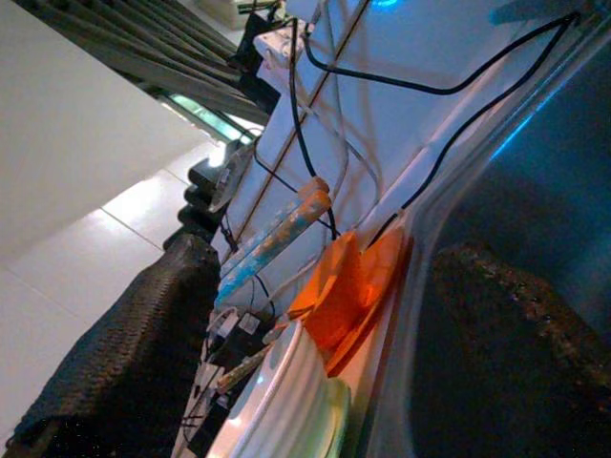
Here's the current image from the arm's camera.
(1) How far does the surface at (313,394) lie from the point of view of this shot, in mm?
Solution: 264 millimetres
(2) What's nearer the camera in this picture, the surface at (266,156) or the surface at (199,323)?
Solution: the surface at (199,323)
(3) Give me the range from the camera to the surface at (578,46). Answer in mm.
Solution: 336 millimetres
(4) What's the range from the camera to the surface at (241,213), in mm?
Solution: 680 millimetres
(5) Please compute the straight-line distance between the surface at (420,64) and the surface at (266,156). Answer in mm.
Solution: 248 millimetres
